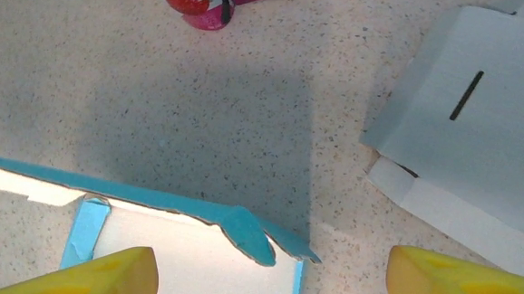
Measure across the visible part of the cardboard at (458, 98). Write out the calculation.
Physical span: about 16.6 cm
Edge pixels: (458, 9), (458, 240)
Apparent span = 240 - 9 = 231 px
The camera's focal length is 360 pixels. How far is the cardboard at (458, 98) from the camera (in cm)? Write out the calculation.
Distance from the camera = focal length * physical span / apparent span = 360 * 16.6 / 231 = 25.9 cm
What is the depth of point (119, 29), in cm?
42.6
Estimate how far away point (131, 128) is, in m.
0.371
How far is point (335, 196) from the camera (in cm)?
27.9
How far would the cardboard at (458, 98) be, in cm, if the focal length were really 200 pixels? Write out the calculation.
Distance from the camera = focal length * physical span / apparent span = 200 * 16.6 / 231 = 14.4 cm
